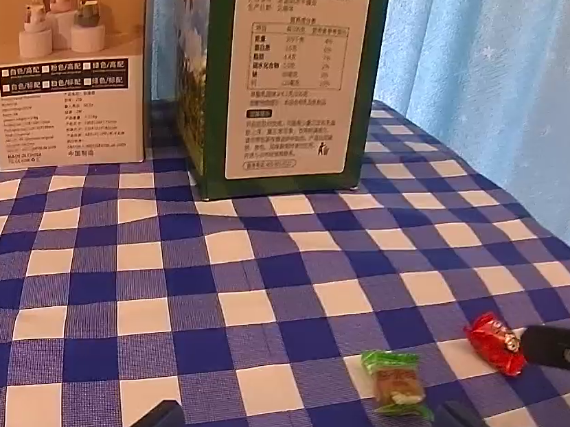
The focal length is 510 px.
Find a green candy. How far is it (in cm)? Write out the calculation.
Position in the image: (395, 383)
Edges: (372, 388), (420, 378)
Size in the image = sqrt((420 - 372)^2 + (388 - 378)^2) = 49 px
Actual size: about 2.4 cm
Depth = focal length * actual size / size in the image = 510 * 2.4 / 49 = 25.0 cm
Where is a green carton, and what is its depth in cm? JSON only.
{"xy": [283, 50], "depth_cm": 31.7}
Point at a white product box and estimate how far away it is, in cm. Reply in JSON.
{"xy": [71, 58], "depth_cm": 34.1}
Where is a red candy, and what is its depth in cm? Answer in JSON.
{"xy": [494, 344], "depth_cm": 26.6}
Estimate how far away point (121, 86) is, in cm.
36.7
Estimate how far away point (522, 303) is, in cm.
31.5
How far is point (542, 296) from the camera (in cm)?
32.4
